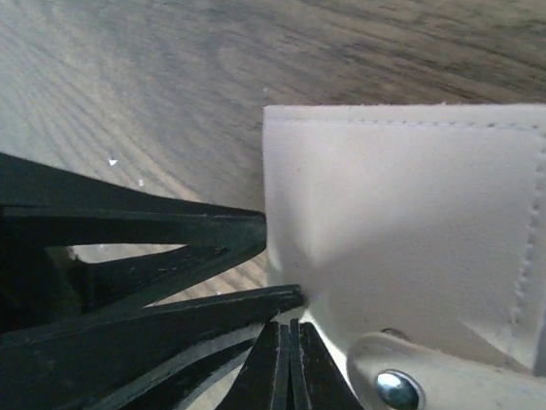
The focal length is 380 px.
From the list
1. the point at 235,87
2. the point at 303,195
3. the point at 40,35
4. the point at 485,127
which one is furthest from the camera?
the point at 40,35

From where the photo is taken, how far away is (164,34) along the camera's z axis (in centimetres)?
14.6

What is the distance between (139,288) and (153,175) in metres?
0.070

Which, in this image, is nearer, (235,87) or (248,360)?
(248,360)

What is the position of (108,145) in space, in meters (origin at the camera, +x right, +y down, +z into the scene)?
(-0.085, -0.031, 0.198)

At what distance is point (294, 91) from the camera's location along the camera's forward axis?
4.37 inches

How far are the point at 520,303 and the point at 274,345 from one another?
0.046m

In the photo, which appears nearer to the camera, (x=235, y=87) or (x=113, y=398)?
(x=113, y=398)

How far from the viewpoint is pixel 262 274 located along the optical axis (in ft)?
0.454

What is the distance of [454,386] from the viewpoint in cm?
6.8

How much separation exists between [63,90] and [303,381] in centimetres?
22.3

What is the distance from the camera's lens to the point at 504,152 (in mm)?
61

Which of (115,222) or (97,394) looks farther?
(115,222)

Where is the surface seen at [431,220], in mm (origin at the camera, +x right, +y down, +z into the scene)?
(30, 3, 70)

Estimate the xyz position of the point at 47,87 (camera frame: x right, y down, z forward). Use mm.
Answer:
(-140, -72, 236)

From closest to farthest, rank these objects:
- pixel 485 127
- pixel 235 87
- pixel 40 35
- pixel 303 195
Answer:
pixel 485 127, pixel 303 195, pixel 235 87, pixel 40 35

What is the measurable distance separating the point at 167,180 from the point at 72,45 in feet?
0.328

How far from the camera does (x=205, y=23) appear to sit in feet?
0.426

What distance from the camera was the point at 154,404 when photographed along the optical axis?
97mm

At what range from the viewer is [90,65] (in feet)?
0.628

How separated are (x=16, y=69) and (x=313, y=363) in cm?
29.8

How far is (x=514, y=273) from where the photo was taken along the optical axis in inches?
2.51
